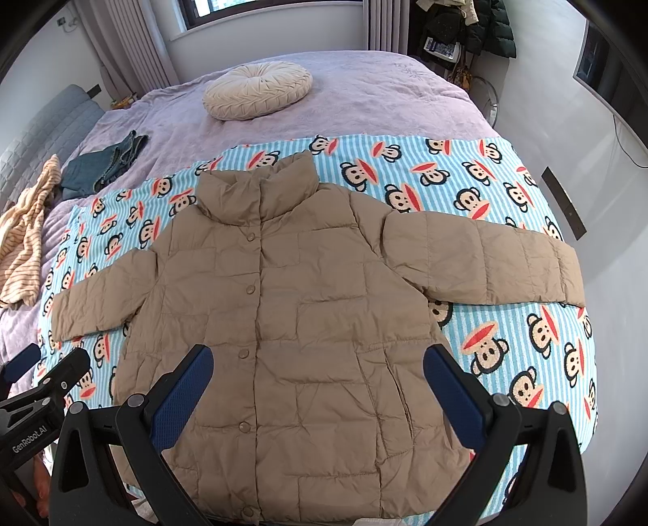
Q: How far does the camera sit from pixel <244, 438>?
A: 26.0cm.
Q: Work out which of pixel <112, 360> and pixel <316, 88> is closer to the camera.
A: Pixel <112, 360>.
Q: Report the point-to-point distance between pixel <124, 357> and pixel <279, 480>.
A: 34.5cm.
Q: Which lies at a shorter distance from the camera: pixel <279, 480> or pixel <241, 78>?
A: Pixel <279, 480>.
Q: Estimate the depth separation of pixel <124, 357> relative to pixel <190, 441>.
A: 8.2cm.
